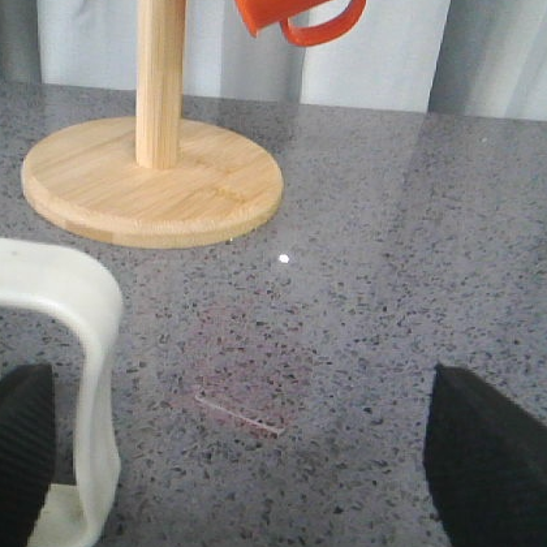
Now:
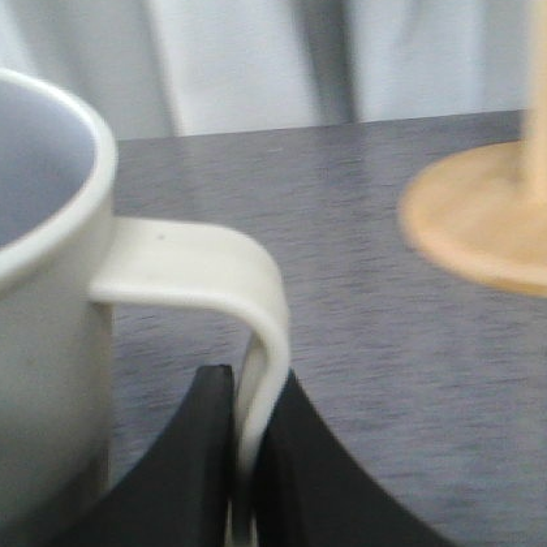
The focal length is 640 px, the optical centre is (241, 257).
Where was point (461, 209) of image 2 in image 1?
[73, 164]
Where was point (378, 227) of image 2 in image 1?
[0, 174]
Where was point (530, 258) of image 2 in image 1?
[107, 209]
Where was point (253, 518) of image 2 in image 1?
on the gripper
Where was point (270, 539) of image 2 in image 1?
on the gripper
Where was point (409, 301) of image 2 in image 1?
out of view
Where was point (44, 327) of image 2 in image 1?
moved
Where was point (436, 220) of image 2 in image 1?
[45, 171]
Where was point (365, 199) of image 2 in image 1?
[1, 150]
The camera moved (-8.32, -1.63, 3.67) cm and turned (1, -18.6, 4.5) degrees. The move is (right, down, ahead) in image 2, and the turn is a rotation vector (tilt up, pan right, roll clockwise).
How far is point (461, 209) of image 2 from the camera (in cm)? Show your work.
In image 1: (73, 164)
Lens distortion: small
Corrected for the turn = (73, 164) rotated by (-1, 18.6, -4.5) degrees = (278, 183)
Shift in x = 278 - 461 = -183 px
Pixels from centre = 278 - 241 = 37 px
Depth = (focal length * move right - pixels from centre * move ahead) / shift = (640 * (-8.32) - 37 * 3.67) / (-183) = (-5324.8 - 135.79) / (-183) = -5460.59 / (-183) = 29.8 cm
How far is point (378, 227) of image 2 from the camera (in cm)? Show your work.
In image 1: (0, 174)
Lens distortion: small
Corrected for the turn = (0, 174) rotated by (-1, 18.6, -4.5) degrees = (213, 200)
Shift in x = 213 - 378 = -165 px
Pixels from centre = 213 - 241 = -28 px
Depth = (focal length * move right - pixels from centre * move ahead) / shift = (640 * (-8.32) - (-28) * 3.67) / (-165) = (-5324.8 - (-102.76)) / (-165) = -5222.04 / (-165) = 31.6 cm
